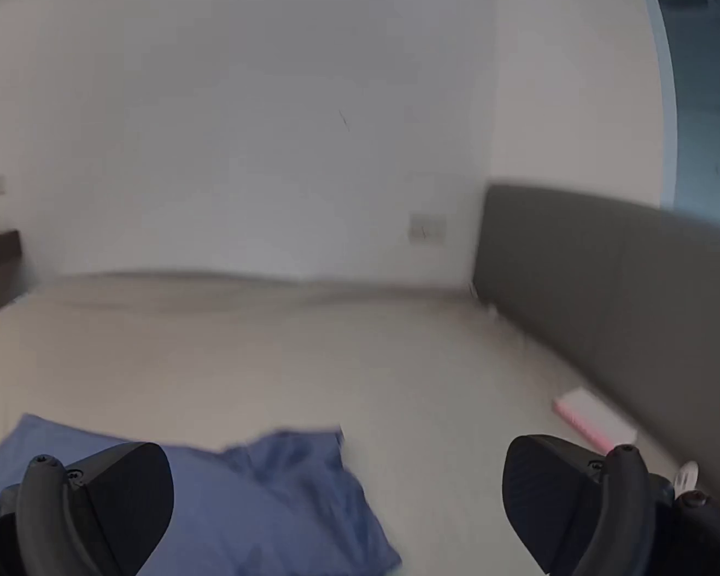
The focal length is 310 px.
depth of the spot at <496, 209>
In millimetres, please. About 1217 millimetres from the camera.
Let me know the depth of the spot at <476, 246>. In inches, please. Roughly 54.7 inches.
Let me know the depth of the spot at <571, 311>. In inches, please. The spot at <571, 311> sits about 32.2 inches away.
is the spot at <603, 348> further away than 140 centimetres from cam No
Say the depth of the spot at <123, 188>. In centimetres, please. That's 99.1 centimetres.
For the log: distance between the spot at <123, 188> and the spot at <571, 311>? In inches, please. 66.7 inches or so.
